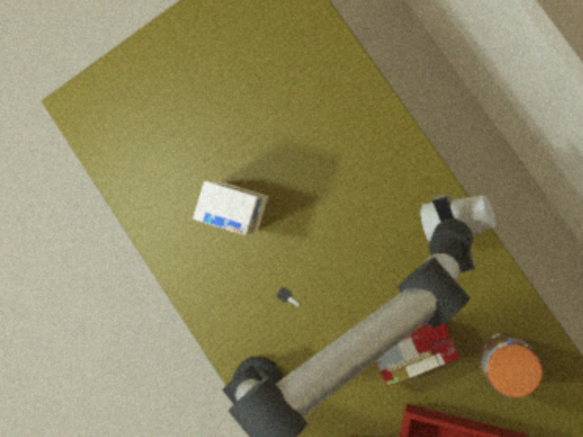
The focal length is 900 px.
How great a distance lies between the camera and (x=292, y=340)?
160.9 cm

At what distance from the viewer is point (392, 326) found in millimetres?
1185

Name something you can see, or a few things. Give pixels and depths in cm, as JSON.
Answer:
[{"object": "box", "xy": [417, 354], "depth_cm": 152.1}]

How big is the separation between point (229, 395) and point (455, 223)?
458 millimetres

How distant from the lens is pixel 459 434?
1586 mm

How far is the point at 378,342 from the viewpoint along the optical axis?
1.17m

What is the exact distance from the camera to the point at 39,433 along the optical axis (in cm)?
231.9

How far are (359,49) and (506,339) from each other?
0.54 meters

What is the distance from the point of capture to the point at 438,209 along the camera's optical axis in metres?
1.41

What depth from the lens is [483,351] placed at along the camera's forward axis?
1.54 m

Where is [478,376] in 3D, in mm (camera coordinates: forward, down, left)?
(1583, 266, -313)

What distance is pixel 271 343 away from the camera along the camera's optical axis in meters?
1.61

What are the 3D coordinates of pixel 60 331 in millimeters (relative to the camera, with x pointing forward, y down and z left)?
(2305, 291, 595)
